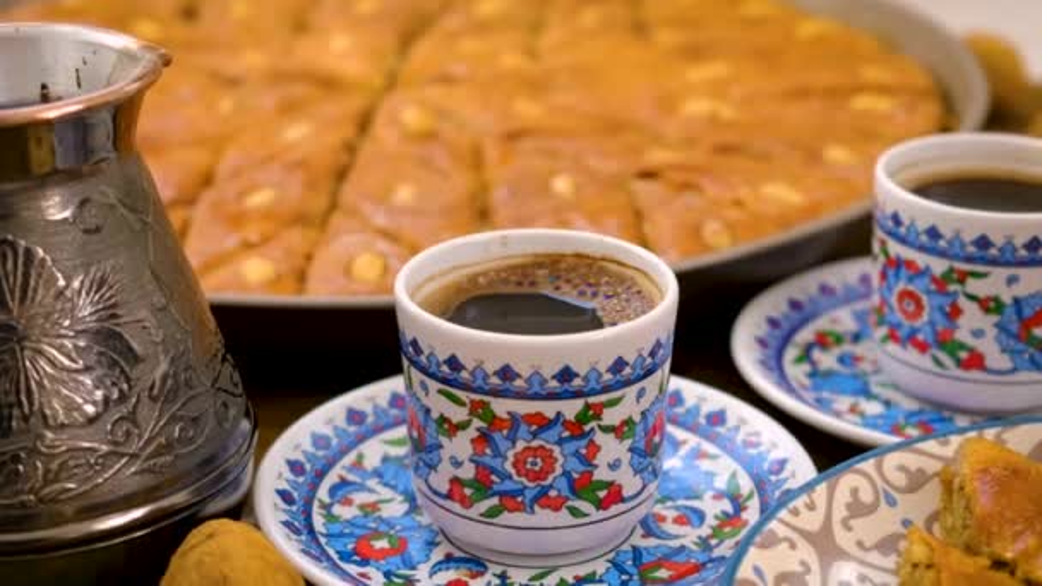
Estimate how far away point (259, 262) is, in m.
0.64
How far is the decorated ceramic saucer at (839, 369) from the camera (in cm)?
61.4
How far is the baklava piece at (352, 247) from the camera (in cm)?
63.8
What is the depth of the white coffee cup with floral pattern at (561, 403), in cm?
50.5
